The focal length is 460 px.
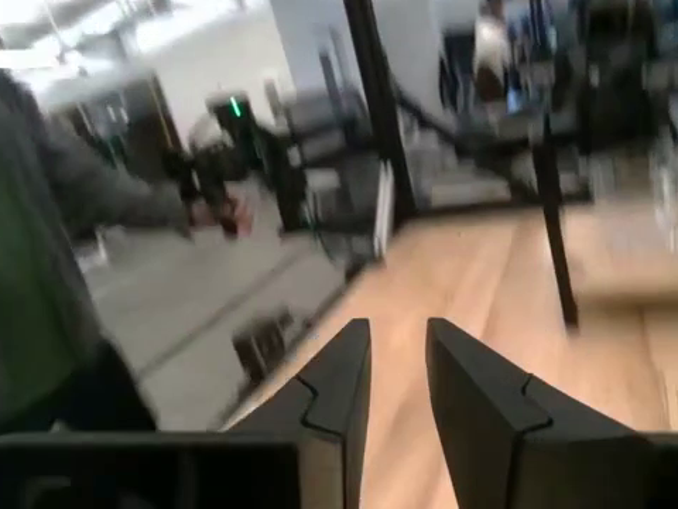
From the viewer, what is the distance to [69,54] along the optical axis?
3482mm

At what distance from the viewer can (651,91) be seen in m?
0.488

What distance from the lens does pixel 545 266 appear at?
52.3cm

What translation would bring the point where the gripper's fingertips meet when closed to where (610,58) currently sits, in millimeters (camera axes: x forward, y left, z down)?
(372, -280, -233)

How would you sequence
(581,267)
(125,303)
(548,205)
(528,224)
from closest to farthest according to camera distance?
1. (548,205)
2. (581,267)
3. (528,224)
4. (125,303)

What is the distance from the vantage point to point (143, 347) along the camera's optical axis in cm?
219.4

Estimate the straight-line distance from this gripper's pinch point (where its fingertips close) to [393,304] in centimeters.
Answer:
43.5

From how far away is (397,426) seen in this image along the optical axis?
34.8cm

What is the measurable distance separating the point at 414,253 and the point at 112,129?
3.524 m

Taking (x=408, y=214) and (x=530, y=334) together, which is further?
(x=408, y=214)

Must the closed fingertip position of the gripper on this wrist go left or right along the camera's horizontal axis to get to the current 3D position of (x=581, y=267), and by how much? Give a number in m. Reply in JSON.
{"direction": "right", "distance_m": 0.207}

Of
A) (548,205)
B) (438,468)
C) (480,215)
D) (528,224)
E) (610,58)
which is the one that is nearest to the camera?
(438,468)

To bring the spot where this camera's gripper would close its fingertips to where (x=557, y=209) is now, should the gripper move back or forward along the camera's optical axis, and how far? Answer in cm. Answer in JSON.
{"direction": "forward", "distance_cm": 24.8}

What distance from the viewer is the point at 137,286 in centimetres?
296.1

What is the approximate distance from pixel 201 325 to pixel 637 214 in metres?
2.079

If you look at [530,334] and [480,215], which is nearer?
[530,334]

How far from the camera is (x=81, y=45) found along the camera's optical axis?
3.442 meters

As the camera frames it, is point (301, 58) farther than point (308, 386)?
Yes

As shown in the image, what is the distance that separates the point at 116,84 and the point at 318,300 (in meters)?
3.513

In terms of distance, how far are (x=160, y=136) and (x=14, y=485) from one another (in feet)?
12.314

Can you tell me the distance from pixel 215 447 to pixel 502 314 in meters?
0.456

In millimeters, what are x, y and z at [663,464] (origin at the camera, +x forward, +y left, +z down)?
(36, -27, 17)

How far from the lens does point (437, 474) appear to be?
294 mm

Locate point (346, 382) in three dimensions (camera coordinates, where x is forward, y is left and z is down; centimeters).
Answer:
(7.2, -0.1, 2.0)

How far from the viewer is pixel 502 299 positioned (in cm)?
48.1

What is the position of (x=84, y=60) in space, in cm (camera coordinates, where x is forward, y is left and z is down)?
(346.8, 187.2, -143.0)

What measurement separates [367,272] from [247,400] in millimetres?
282
